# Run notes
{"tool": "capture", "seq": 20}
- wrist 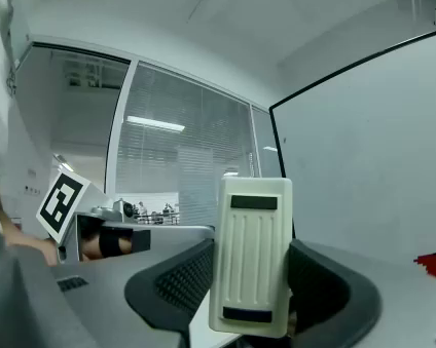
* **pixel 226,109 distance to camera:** 1525 mm
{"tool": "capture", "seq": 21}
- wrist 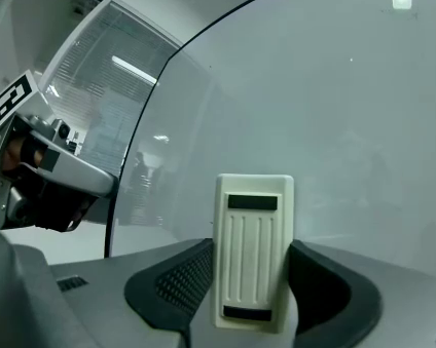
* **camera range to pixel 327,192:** 94 mm
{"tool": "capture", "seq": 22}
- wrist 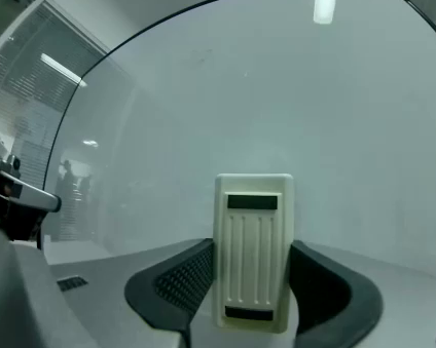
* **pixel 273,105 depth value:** 142 mm
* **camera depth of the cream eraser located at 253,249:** 93 mm
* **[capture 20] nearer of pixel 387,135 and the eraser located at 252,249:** The eraser located at 252,249
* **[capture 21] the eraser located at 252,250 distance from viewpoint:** 94 mm
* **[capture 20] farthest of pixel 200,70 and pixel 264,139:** Pixel 264,139
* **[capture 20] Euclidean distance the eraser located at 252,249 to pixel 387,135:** 623 mm
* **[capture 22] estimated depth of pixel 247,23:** 191 mm
